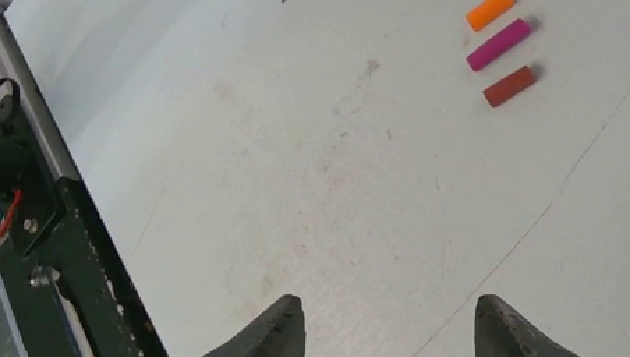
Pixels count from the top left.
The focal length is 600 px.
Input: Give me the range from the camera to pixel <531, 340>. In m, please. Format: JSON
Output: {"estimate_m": 0.103}
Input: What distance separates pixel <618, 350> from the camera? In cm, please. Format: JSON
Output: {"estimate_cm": 28.2}
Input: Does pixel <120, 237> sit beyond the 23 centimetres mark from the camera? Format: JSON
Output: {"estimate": true}
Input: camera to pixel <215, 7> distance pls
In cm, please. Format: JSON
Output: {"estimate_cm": 55.7}
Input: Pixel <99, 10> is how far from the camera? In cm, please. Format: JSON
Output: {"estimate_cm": 67.3}
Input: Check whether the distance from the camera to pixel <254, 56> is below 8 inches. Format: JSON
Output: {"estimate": false}
